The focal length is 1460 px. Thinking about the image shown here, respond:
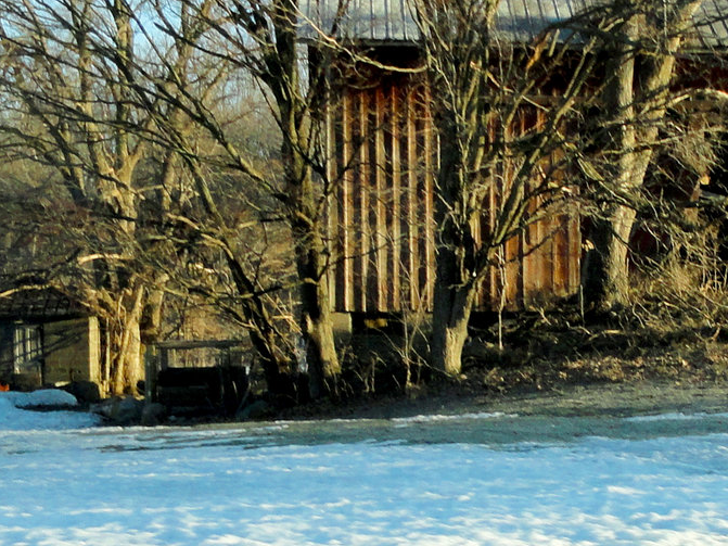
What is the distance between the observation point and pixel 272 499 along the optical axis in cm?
897

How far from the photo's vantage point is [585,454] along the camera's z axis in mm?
11051

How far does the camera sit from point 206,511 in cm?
857

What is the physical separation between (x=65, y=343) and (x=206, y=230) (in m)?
17.3

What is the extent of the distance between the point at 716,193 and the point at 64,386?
50.8ft

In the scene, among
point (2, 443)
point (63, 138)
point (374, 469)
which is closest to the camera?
point (374, 469)

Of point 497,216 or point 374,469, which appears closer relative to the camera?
point 374,469

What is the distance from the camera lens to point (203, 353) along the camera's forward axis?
35910mm

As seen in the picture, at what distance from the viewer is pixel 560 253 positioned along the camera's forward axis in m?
23.5

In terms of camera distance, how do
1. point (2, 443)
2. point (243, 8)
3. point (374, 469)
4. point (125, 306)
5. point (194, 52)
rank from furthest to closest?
point (125, 306) > point (194, 52) > point (243, 8) > point (2, 443) > point (374, 469)

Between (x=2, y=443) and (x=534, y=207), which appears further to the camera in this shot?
(x=534, y=207)

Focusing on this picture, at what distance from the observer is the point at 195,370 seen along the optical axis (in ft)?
79.3

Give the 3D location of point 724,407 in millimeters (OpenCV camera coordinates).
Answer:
(3710, 1398, 14891)

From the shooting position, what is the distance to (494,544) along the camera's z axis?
23.7 ft

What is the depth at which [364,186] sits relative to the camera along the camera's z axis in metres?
21.5

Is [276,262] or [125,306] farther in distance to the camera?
[125,306]

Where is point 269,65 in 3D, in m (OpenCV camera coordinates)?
(-1.21, -2.70, 19.24)

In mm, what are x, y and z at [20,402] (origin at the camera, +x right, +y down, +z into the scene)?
(-5927, 2221, 26790)

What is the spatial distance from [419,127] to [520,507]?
14943 millimetres

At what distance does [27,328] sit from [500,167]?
18.6 metres

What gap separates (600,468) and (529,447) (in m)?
1.65

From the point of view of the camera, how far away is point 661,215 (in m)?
19.0

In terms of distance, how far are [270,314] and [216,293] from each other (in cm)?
97
